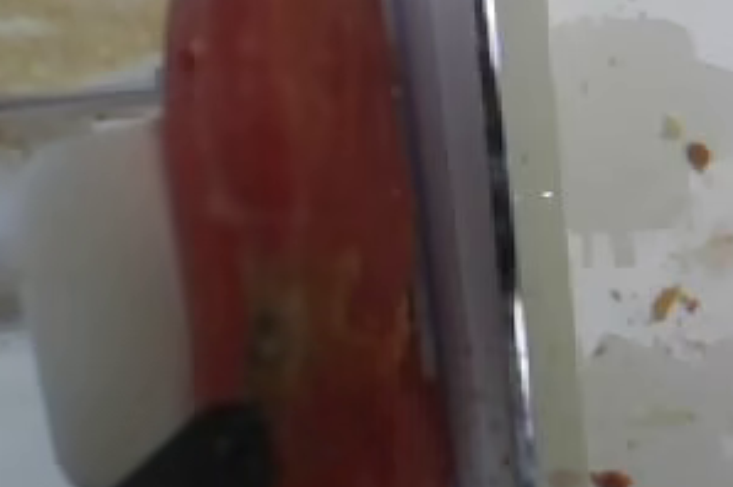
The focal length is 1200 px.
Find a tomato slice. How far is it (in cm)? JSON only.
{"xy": [293, 205], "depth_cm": 12.7}
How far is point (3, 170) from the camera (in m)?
0.178
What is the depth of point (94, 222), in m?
0.126
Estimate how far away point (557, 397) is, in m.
0.189
